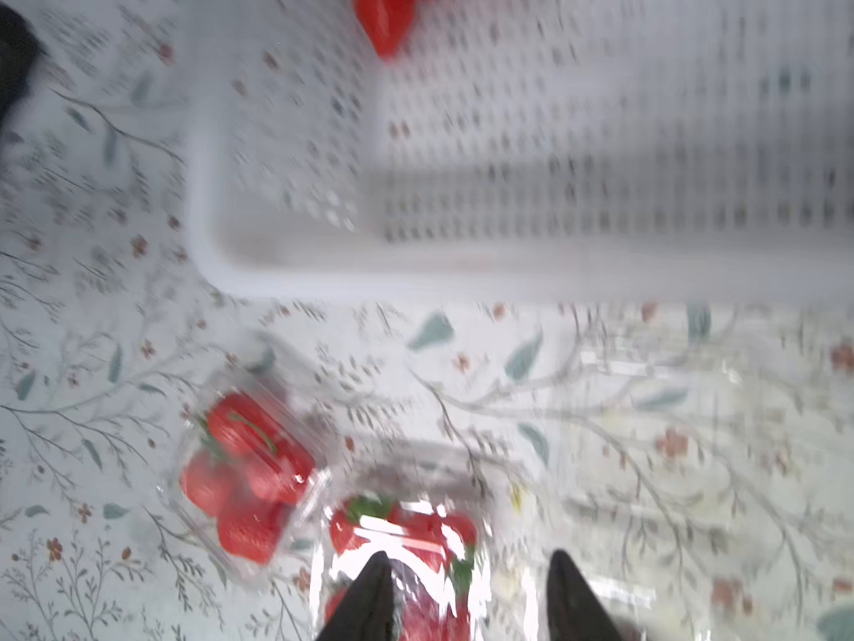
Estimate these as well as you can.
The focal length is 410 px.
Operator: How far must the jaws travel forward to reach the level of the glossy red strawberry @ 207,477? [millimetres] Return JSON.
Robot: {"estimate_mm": 135}
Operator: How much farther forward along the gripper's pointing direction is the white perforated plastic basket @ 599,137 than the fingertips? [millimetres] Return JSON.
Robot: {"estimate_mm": 201}
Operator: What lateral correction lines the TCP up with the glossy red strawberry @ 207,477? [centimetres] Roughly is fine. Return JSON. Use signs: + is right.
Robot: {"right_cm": -17}
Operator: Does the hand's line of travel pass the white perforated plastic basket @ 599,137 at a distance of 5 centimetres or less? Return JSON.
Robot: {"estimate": false}
